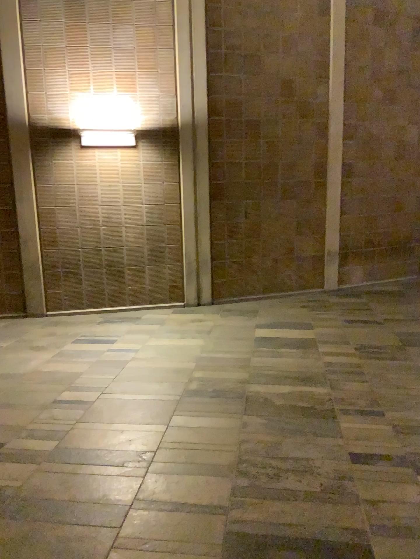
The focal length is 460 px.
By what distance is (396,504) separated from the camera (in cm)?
212

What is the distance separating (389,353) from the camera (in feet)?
13.2

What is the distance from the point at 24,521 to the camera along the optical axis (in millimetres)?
2057

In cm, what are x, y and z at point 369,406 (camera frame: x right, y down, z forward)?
(106, 87, 305)

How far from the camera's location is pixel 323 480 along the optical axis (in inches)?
90.4

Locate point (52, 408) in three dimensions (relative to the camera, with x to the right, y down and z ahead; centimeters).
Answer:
(-106, 92, 315)

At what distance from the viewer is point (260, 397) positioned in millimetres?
3250

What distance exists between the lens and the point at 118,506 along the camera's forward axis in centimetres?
214

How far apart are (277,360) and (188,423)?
1285mm

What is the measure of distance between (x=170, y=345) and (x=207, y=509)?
237 cm

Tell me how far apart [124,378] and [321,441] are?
5.42 ft

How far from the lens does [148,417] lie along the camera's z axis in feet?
9.85

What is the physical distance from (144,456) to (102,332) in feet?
8.06

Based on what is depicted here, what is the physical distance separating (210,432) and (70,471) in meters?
0.82

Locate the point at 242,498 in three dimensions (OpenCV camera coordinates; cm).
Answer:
(16, 106, 218)

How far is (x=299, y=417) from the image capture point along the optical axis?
2.94m

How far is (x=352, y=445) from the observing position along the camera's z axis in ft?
8.51
